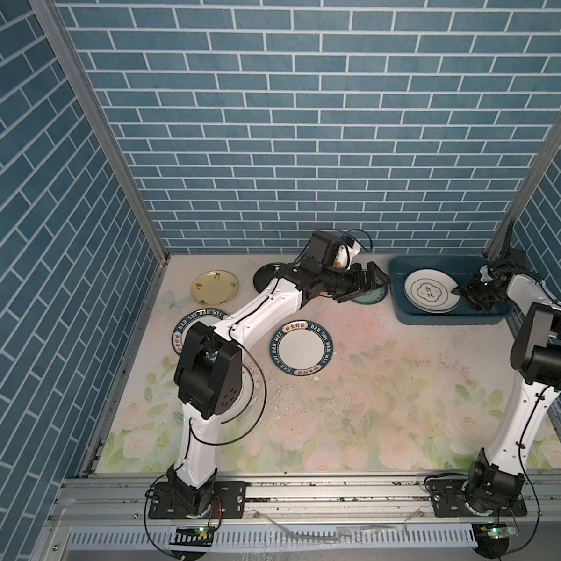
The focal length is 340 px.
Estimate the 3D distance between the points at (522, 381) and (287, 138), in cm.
80.4
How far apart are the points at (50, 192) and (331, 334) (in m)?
0.769
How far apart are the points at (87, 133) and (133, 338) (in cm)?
59.5
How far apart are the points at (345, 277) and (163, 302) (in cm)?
66.6
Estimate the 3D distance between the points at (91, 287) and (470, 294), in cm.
100.4
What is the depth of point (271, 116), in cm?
91.0
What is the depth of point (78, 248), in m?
0.844
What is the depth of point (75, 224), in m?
0.823
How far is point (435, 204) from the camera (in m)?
1.120
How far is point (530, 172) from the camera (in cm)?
101.9
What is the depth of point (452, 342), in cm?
102.5
